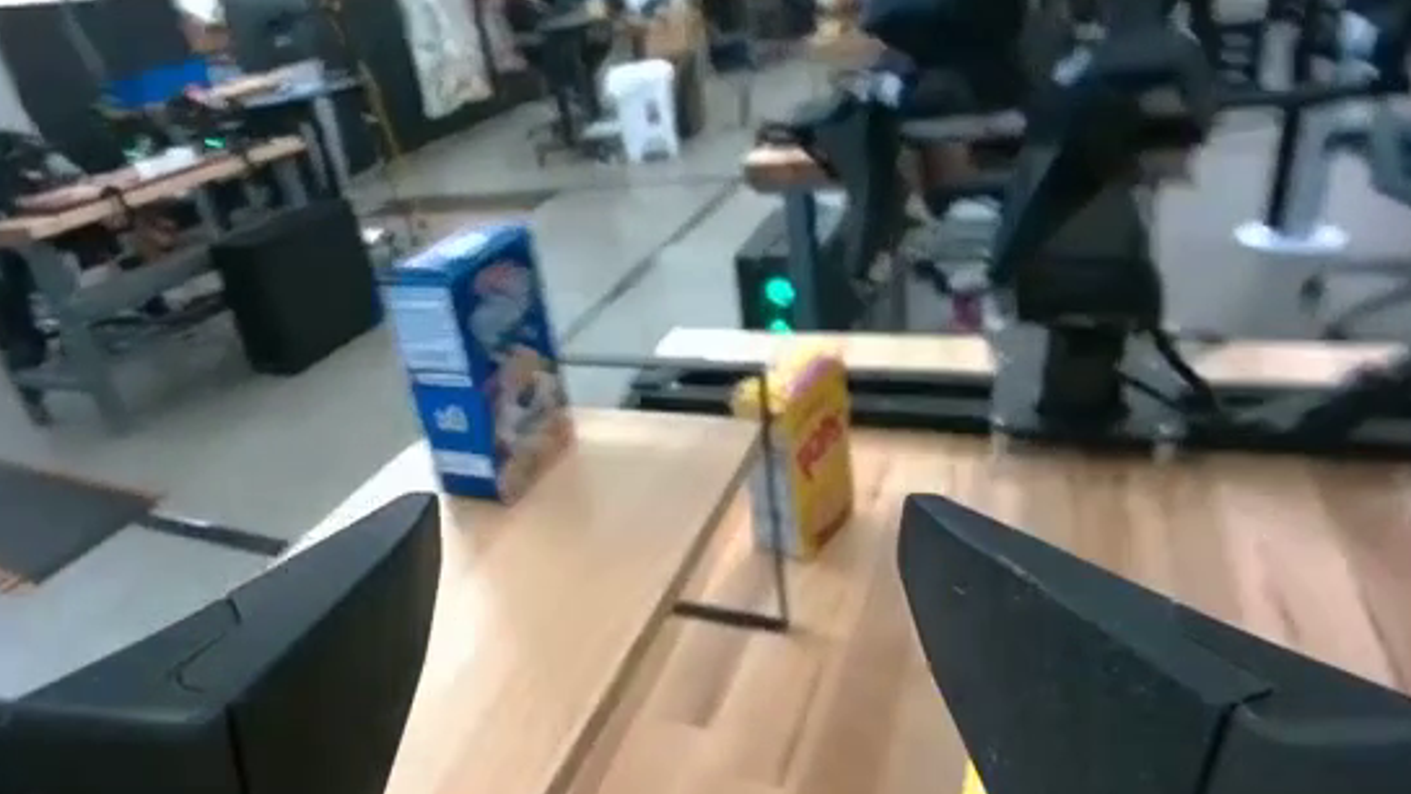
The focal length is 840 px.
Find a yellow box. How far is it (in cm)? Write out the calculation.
Pixel: (810, 457)
Opposite edges: (801, 346), (801, 556)
Span in pixels = 556 − 346 = 210 px
Physical span ≈ 14.1 cm
Depth = focal length × physical span ÷ span in pixels = 840 × 14.1 ÷ 210 = 56.4 cm
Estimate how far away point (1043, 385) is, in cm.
64.6
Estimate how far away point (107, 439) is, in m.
3.202
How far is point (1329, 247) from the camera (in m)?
2.751
